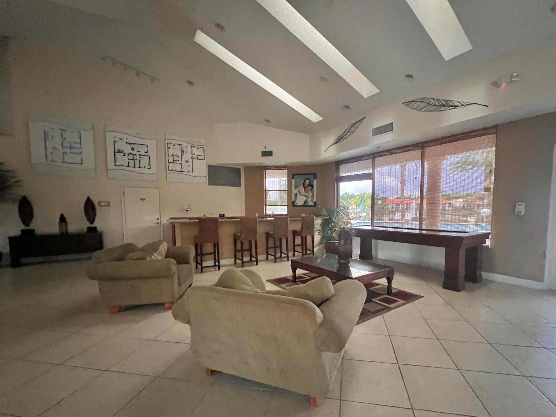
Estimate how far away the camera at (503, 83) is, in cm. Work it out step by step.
Edge pixels: (491, 85), (520, 74)
True span ≈ 48.4 cm
Span in pixels = sqrt((520 - 491)^2 + (85 - 74)^2) = 31 px
Focal length ≈ 230 px
Depth = focal length * true span / span in pixels = 230 * 48.4 / 31 = 359.1 cm
